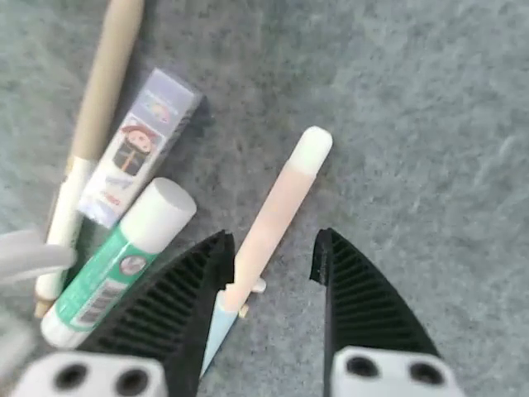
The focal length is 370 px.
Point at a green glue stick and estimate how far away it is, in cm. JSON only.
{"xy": [164, 208], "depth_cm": 13.3}
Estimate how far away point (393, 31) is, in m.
0.124
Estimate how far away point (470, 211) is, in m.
0.137
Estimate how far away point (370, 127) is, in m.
0.133
